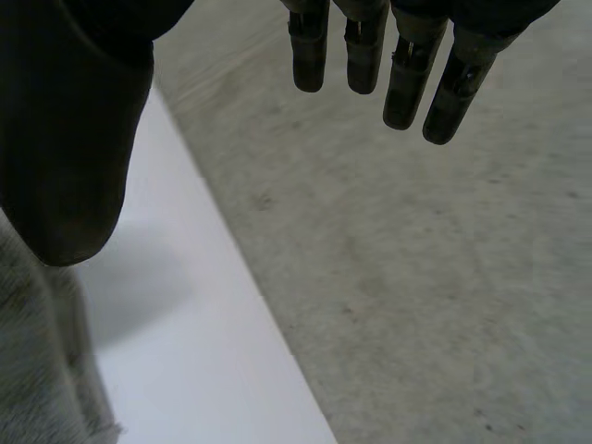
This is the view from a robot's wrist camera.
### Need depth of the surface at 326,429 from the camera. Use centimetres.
54.3 centimetres

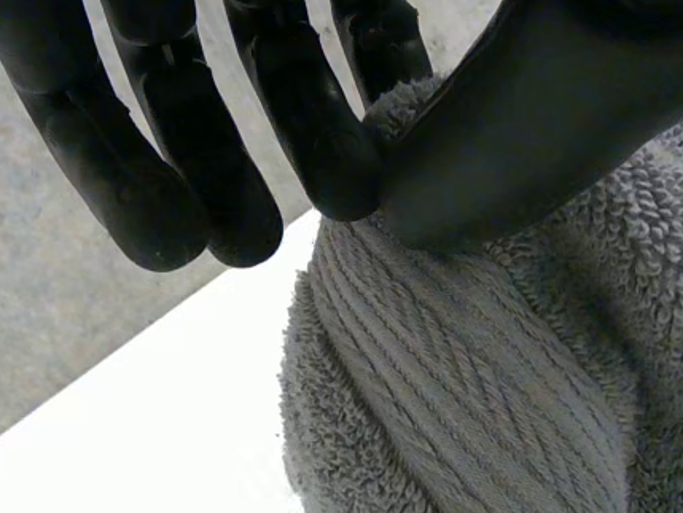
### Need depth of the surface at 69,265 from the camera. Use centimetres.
60.1 centimetres

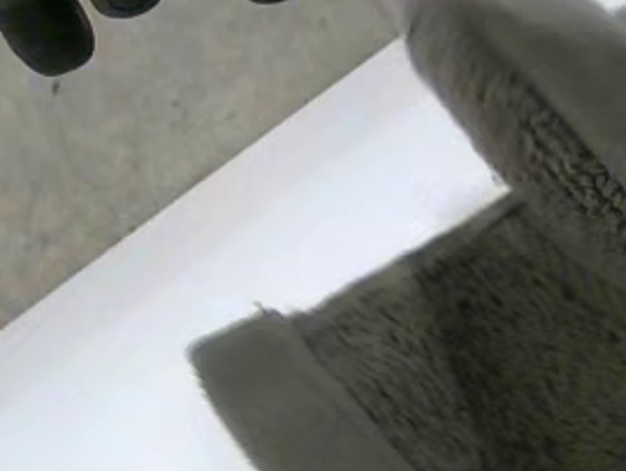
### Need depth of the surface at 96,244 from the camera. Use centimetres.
61.5 centimetres

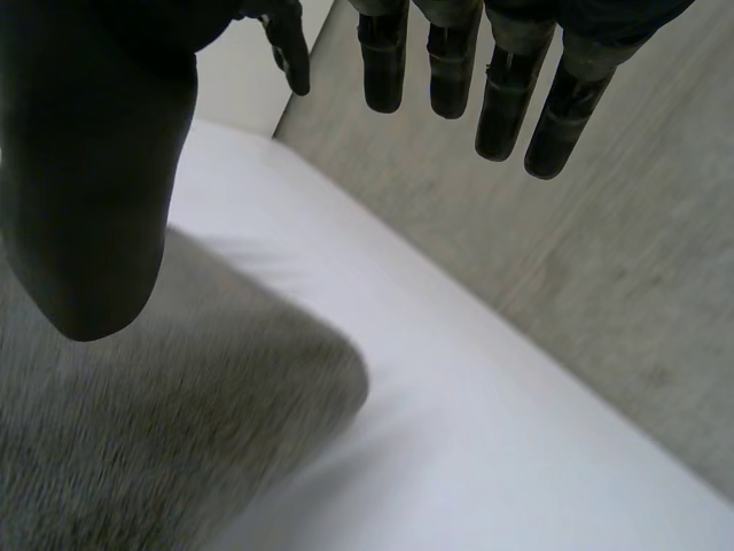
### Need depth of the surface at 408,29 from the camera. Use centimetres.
75.5 centimetres

